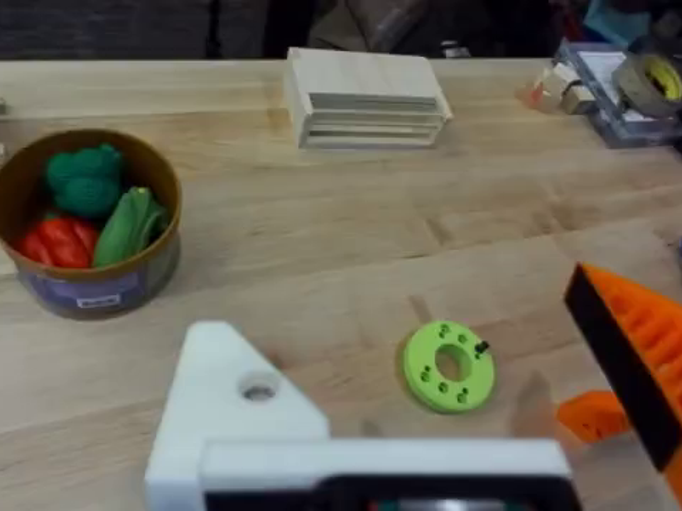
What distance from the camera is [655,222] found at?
0.705 meters

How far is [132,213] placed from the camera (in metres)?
0.408

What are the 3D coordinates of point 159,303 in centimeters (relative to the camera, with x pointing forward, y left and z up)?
(46.6, 16.5, -4.3)

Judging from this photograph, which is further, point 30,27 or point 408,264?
point 30,27

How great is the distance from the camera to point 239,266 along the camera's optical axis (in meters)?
0.506

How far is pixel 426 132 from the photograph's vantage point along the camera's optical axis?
0.655 meters

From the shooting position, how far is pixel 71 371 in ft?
1.363

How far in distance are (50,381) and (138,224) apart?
14.4 cm

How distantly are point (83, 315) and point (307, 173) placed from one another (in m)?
0.280

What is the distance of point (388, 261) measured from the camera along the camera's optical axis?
0.557 metres

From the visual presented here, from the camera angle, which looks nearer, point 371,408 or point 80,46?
point 371,408

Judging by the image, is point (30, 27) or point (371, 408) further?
point (30, 27)

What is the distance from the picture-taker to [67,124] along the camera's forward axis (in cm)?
54.0

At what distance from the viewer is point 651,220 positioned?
2.314 feet

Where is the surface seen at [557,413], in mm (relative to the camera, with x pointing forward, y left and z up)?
(516, -214, -157)

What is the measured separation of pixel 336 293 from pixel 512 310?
0.649 feet

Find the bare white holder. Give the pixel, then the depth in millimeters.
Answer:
(233, 412), 102 millimeters

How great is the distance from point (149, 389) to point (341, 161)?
0.333 m
